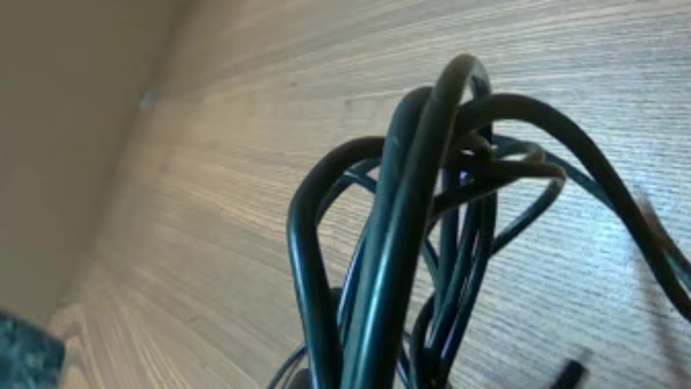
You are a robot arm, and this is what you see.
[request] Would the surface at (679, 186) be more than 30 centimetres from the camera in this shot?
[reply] no
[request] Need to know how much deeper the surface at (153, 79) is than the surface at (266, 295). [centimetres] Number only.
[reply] 51.4
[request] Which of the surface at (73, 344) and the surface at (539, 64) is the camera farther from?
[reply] surface at (73, 344)
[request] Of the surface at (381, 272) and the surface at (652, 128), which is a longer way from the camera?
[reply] surface at (652, 128)
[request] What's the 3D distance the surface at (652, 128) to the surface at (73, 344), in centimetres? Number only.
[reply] 73.4
